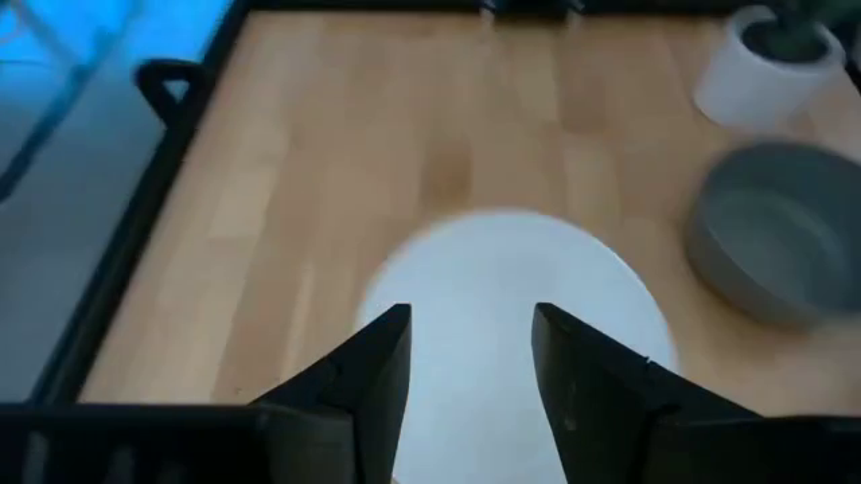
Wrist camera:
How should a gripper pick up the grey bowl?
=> Grasp it gently by the rim.
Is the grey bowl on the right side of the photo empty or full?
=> Empty
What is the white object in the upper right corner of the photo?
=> It is a white pot containing a green plant.
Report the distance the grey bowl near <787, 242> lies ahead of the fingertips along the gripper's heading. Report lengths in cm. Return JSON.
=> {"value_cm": 25.4}
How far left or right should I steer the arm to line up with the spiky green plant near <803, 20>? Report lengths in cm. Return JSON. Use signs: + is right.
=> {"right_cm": 29.6}
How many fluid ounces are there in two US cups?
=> There are 16 US fluid ounces in two US cups.
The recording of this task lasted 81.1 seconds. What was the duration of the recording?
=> The recording lasted 81.1 seconds.
